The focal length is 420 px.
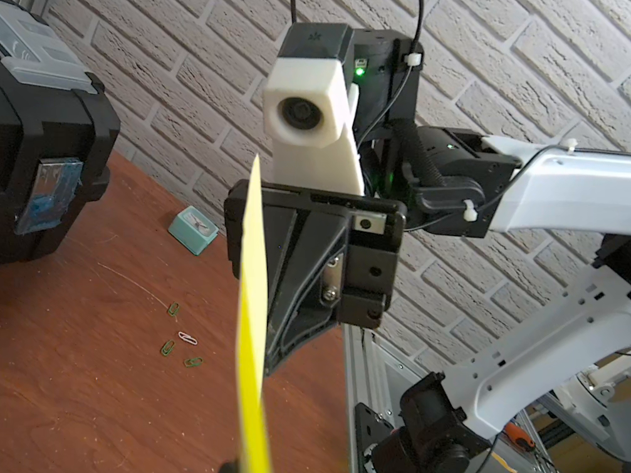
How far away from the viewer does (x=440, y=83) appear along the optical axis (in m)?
0.661

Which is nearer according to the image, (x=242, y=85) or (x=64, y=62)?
(x=64, y=62)

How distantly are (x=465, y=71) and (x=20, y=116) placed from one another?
58.7 centimetres

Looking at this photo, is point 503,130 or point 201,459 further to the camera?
point 503,130

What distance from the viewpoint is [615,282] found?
0.436m

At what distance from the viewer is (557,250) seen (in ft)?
2.493

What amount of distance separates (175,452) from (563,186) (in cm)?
39.0

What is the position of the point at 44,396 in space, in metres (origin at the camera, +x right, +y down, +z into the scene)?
(-0.226, 0.125, 0.319)

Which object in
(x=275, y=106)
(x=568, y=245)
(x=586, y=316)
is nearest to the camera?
(x=275, y=106)

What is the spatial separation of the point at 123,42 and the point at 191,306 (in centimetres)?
42.6

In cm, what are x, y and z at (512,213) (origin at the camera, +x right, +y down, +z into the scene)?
(15.5, -1.7, 37.6)

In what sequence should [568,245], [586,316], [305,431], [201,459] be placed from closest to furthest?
[201,459], [586,316], [305,431], [568,245]

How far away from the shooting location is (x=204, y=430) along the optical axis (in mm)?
412

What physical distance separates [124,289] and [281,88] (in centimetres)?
35.7

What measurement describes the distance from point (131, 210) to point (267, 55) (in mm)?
305

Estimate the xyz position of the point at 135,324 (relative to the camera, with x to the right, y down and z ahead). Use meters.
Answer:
(-0.200, 0.090, 0.438)

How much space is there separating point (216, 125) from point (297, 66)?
0.523 metres

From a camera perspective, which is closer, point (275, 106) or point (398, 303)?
point (275, 106)

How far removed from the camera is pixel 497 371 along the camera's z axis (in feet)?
1.560

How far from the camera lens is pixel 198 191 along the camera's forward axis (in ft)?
2.394

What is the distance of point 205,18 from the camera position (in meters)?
0.631

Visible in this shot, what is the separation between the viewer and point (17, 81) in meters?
0.282

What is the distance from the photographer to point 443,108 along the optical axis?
0.673 meters
